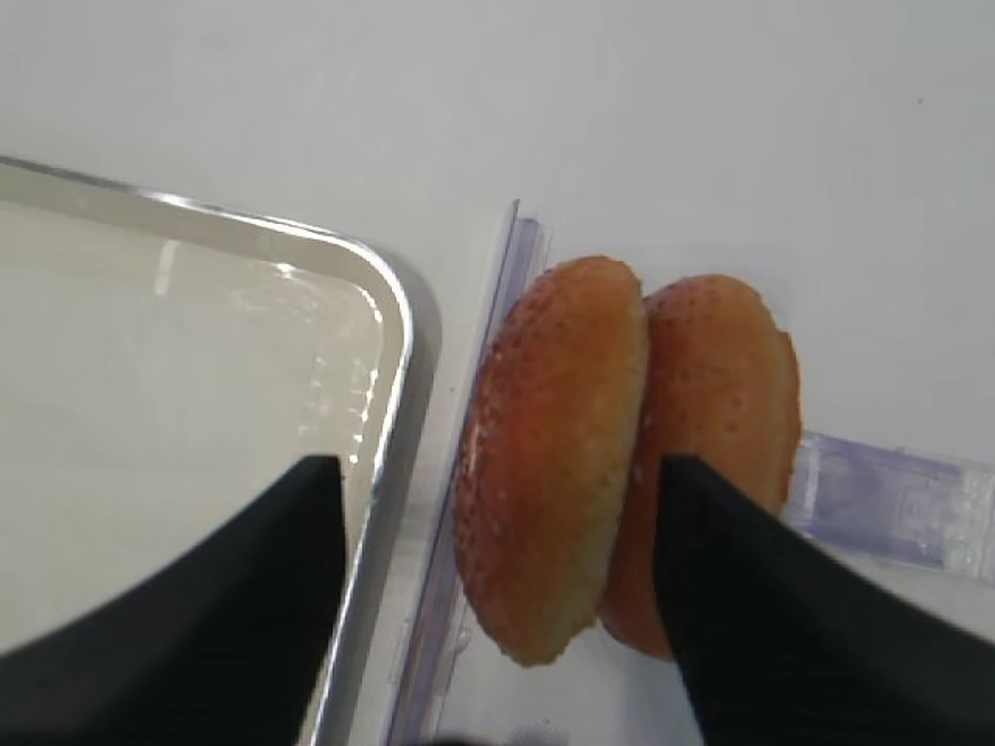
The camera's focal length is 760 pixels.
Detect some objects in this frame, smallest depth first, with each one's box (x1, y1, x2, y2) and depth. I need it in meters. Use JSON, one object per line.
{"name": "brown bread roll", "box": [454, 256, 648, 665], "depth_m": 0.142}
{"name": "brown bread roll", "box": [600, 275, 801, 659], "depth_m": 0.155}
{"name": "metal tray", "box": [0, 157, 414, 741], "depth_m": 0.237}
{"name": "clear plastic holder", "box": [386, 219, 995, 746], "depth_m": 0.245}

